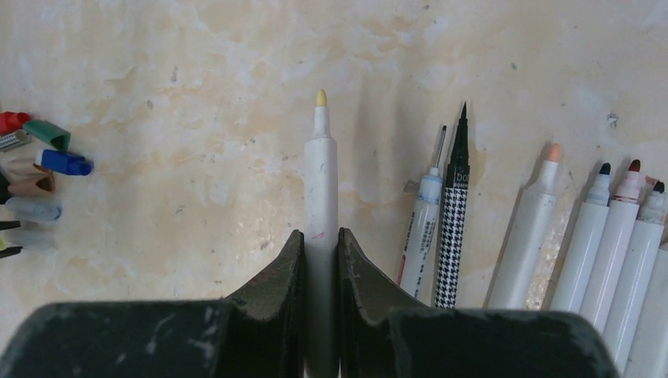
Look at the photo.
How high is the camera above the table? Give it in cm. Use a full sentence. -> The lens's height over the table is 16.5 centimeters.
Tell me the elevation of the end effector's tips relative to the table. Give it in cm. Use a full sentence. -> The fingertips are 2.6 centimeters off the table.
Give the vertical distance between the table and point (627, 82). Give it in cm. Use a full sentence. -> Measured up from the table, point (627, 82) is at 0.0 centimeters.
